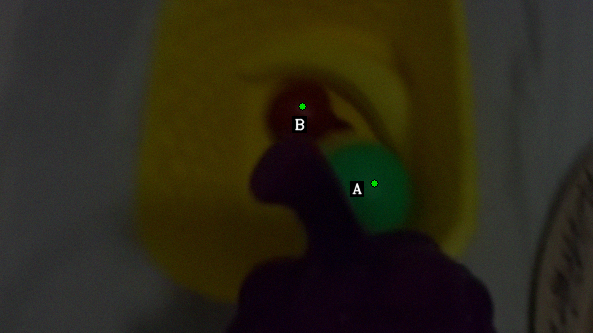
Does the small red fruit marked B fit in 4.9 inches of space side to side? yes
